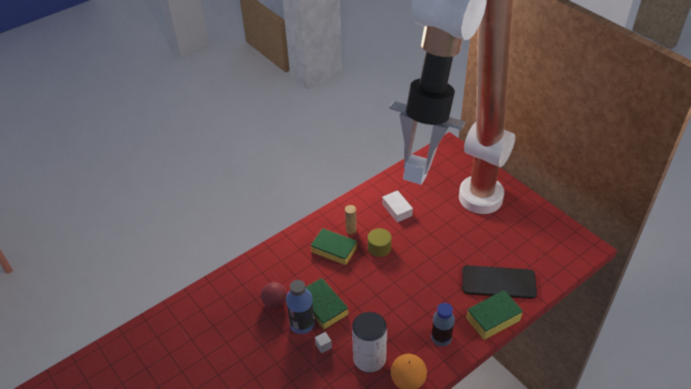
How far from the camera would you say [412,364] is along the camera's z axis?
1.334m

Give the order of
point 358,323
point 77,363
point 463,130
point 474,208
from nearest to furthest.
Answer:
point 358,323 → point 77,363 → point 474,208 → point 463,130

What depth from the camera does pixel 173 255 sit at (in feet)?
9.037

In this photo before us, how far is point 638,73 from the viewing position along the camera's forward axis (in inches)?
54.71

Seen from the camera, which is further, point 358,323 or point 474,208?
point 474,208

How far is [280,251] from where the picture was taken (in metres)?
1.621

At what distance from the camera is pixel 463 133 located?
6.367ft

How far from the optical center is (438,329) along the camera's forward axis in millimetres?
1396

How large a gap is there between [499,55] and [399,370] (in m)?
0.625

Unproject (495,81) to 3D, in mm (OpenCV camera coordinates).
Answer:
(295, -222, 1380)

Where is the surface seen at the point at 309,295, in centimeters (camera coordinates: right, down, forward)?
(-7.2, 20.4, 140.9)

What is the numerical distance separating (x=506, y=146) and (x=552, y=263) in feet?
0.934

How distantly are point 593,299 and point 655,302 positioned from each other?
0.867 m

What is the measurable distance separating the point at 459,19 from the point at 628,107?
23.29 inches

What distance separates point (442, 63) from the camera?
3.645 feet

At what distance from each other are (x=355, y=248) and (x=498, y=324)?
0.371 meters

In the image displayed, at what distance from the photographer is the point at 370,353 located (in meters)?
1.340

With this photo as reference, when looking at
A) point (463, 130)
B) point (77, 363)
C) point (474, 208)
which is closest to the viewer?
point (77, 363)

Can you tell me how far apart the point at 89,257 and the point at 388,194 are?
155.7 centimetres

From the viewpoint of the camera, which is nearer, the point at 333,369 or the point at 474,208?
the point at 333,369

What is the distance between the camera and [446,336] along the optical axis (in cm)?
140.6

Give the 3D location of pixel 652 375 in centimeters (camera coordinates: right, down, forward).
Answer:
(102.5, 60.3, 233.8)

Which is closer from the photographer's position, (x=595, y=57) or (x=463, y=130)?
(x=595, y=57)
